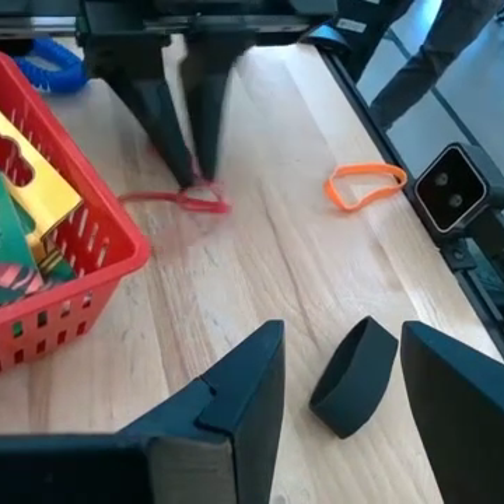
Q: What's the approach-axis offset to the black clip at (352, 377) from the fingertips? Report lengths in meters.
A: 0.062 m
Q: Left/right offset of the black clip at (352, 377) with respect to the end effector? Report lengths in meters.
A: Right: 0.010 m
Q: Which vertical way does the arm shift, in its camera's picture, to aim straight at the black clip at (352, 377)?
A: Down
